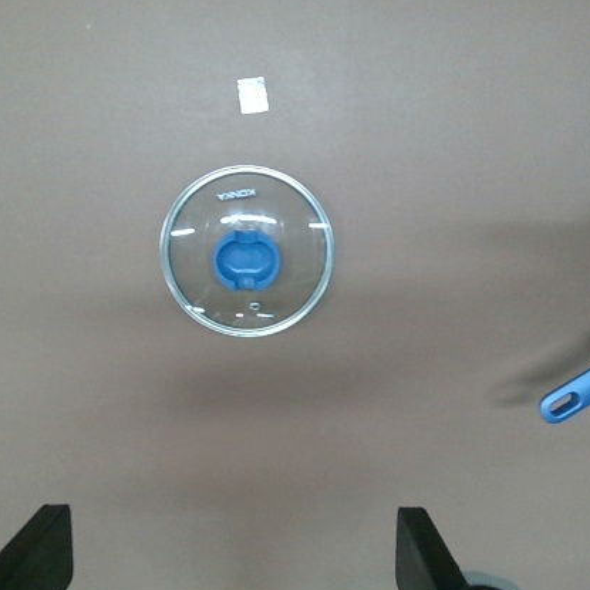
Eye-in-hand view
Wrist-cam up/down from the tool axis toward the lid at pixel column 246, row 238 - up
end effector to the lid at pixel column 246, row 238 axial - 34.3 cm
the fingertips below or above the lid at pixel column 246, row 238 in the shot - below
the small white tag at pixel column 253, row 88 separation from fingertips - 44.2 cm
